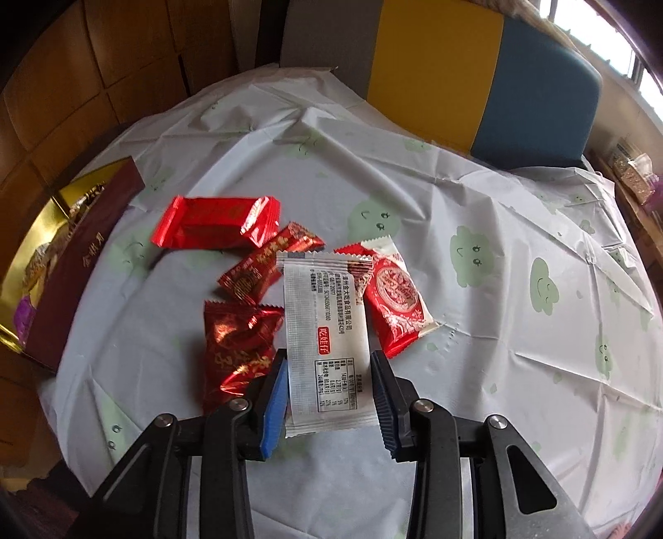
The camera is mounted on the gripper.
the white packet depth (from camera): 10.9 cm.
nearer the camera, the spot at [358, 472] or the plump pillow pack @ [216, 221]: The spot at [358, 472].
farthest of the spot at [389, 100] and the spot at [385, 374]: The spot at [389, 100].
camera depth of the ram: Not in frame.
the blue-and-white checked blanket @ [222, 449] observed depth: Not found.
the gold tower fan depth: Not found.
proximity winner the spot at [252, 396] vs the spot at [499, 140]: The spot at [252, 396].
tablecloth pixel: [455, 208]
